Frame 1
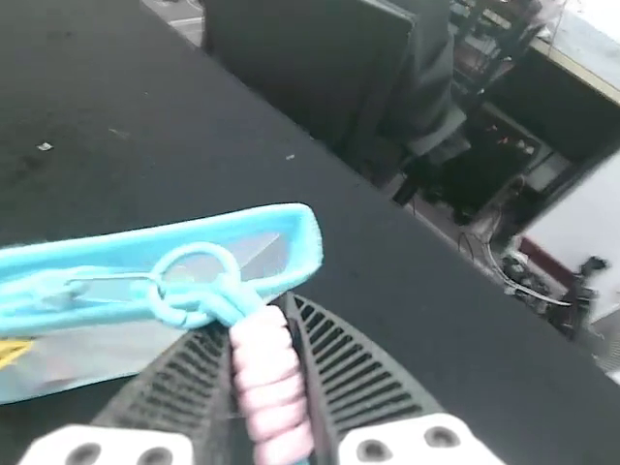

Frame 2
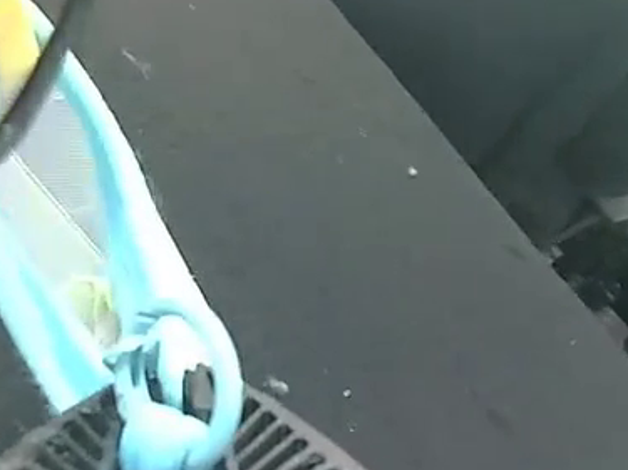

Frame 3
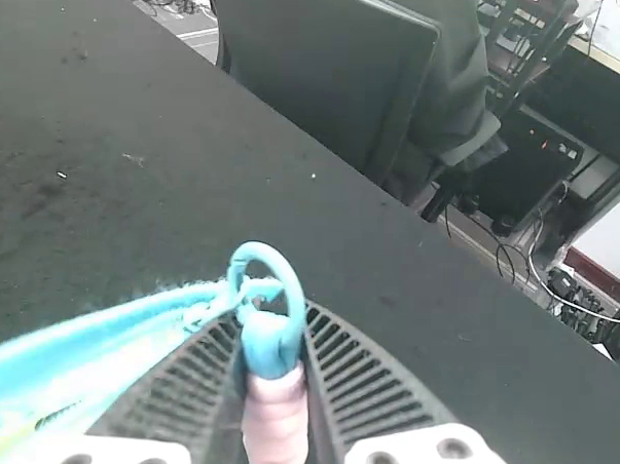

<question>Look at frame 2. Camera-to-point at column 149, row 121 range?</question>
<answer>Approximately 41.7 cm</answer>
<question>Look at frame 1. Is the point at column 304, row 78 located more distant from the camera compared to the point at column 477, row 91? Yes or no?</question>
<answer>No</answer>
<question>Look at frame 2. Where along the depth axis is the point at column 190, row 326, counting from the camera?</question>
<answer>Approximately 12.8 cm</answer>
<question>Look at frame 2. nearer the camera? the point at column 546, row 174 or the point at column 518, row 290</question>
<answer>The point at column 518, row 290</answer>
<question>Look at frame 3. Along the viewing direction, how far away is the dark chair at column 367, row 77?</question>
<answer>Approximately 63.0 cm</answer>
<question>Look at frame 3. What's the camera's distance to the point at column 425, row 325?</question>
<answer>Approximately 41.4 cm</answer>
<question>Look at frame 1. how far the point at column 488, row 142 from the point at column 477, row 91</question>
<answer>Approximately 32.7 cm</answer>
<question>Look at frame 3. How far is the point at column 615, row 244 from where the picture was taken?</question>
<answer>Approximately 138.4 cm</answer>
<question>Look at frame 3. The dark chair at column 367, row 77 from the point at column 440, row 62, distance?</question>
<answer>Approximately 9.8 cm</answer>
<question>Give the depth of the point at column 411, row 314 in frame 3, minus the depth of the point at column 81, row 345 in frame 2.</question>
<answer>27.4 cm</answer>
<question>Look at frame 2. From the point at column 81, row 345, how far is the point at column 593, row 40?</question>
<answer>Approximately 54.8 cm</answer>
